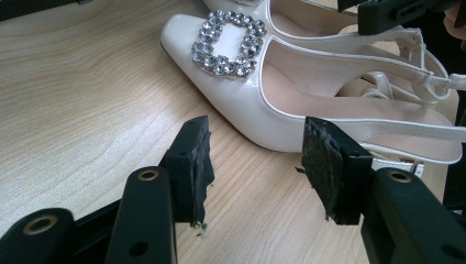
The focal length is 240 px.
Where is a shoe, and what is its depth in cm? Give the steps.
Pixel: (285, 83)
Edge pixels: (296, 151), (323, 51)
Apparent span = sqrt((323 - 296)^2 + (151 - 51)^2) = 104 px
Physical span: about 8.0 cm
Distance = focal length * physical span / apparent span = 240 * 8.0 / 104 = 18.5 cm
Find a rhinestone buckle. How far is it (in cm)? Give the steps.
Pixel: (218, 65)
Edge pixels: (199, 35), (257, 53)
Apparent span = sqrt((257 - 199)^2 + (53 - 35)^2) = 61 px
Physical span: about 4.0 cm
Distance = focal length * physical span / apparent span = 240 * 4.0 / 61 = 15.7 cm
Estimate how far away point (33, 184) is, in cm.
11.7
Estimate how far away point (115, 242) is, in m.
0.049
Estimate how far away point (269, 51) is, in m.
0.186
